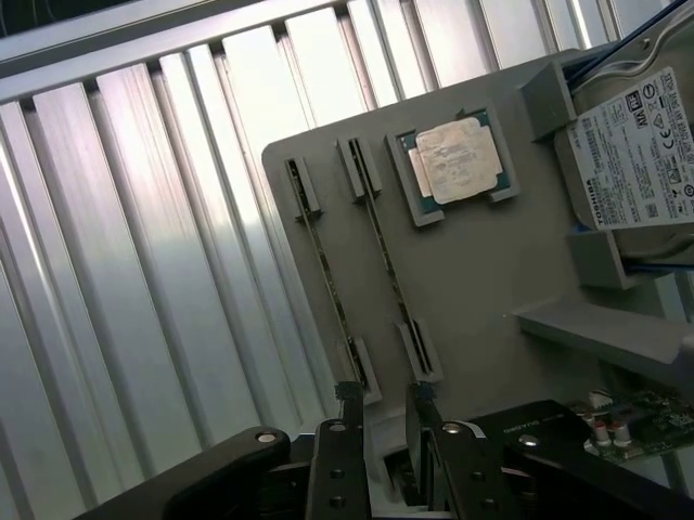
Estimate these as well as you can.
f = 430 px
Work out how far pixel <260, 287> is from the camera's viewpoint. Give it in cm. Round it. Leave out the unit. 26
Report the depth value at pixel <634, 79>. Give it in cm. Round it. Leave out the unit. 18
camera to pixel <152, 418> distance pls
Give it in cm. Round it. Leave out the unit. 26
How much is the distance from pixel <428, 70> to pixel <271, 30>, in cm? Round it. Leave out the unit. 10
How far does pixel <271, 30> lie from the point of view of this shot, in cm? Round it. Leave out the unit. 26
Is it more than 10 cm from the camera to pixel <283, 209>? Yes.
